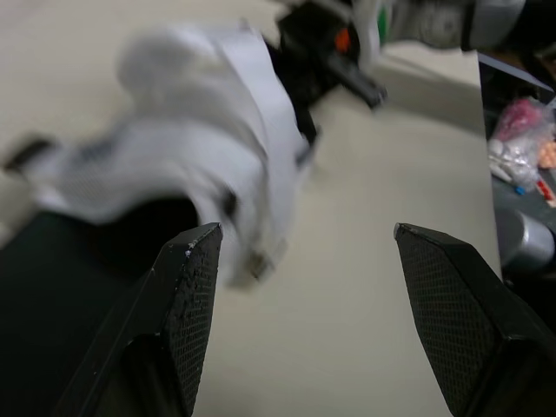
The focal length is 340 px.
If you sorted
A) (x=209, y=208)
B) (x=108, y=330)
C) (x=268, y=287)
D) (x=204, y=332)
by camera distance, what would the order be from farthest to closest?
(x=268, y=287)
(x=209, y=208)
(x=204, y=332)
(x=108, y=330)

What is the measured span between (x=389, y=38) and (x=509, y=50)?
92mm

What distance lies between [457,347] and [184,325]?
55 mm

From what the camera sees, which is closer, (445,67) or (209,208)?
(209,208)

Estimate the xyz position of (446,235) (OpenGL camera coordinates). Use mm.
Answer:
(42, -7, -86)

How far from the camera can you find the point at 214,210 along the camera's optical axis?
0.436ft

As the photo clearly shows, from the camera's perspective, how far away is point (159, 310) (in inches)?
2.37

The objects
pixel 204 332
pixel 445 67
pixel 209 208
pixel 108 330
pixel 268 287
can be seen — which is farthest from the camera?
pixel 445 67

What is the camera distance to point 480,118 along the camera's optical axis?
309 mm

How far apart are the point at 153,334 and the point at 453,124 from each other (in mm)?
310

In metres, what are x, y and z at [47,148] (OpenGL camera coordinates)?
(-0.124, 0.032, -0.181)

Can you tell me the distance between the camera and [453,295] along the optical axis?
7.1cm

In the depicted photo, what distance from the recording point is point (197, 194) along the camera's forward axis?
0.426ft

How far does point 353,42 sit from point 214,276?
18.1 centimetres

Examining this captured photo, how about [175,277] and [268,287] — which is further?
[268,287]

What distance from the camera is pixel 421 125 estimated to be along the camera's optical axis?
0.288 meters

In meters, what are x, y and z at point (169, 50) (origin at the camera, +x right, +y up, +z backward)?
(-0.048, 0.069, -0.148)

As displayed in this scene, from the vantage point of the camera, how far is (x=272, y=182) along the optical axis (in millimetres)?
144

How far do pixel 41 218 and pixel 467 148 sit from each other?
0.302 meters

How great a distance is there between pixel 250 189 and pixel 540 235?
13.23 inches

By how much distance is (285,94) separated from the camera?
0.493 feet

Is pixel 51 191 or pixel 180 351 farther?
pixel 51 191

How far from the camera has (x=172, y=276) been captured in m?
0.067
